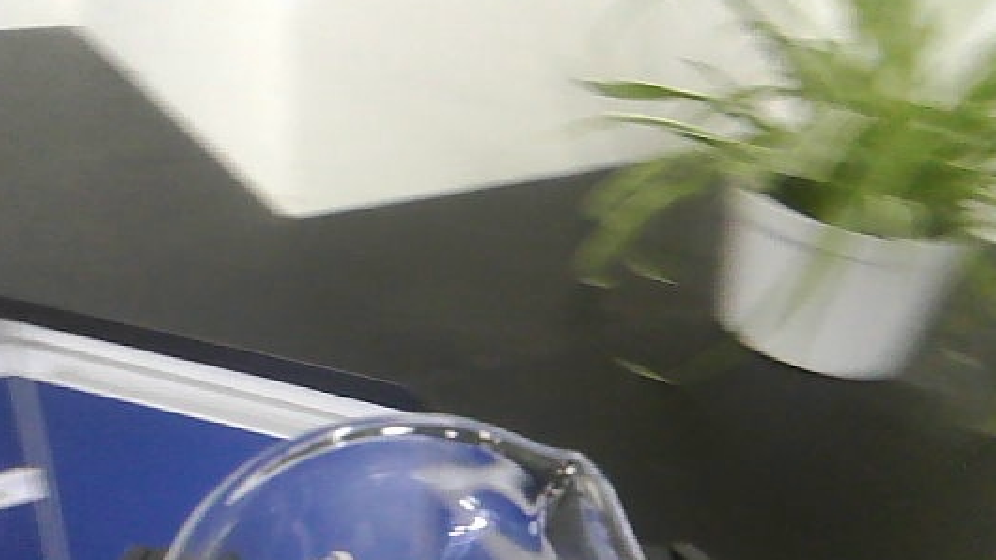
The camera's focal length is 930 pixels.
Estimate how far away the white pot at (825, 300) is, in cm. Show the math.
Real span ≈ 11.0 cm
Endpoints: (807, 369), (844, 231)
Span in pixels = √((844 - 807)² + (369 - 231)²) = 143 px
Distance from the camera = focal length · real span / span in pixels = 930 · 11.0 / 143 = 71.5 cm
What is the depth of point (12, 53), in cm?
128.5
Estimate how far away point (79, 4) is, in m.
1.302
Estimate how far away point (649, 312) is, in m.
0.781
